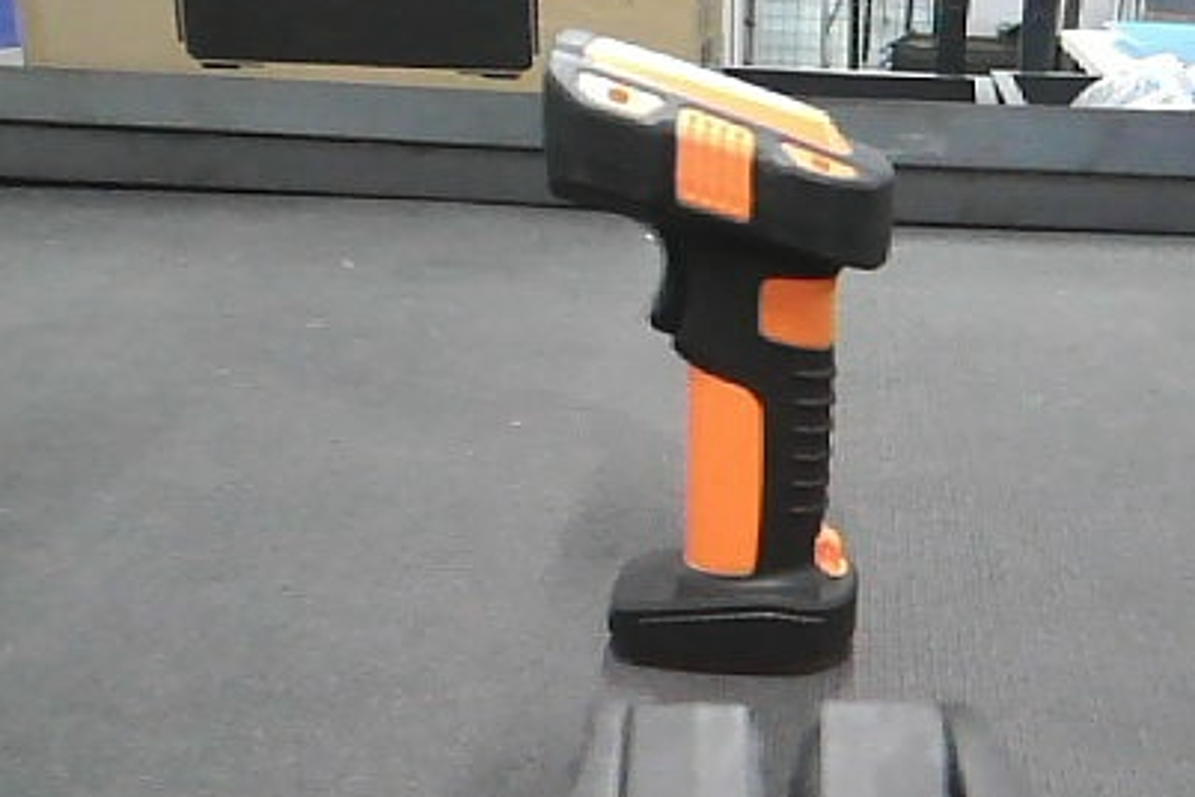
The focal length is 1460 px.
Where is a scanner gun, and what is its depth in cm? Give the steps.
Position in the image: (738, 370)
Endpoints: (717, 72), (717, 673)
Apparent size = 673 - 72 = 601 px
Real size ~ 17.7 cm
Depth = focal length * real size / apparent size = 1460 * 17.7 / 601 = 43.0 cm
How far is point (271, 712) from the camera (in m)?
0.418
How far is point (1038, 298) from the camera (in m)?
0.843
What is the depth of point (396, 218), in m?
0.984
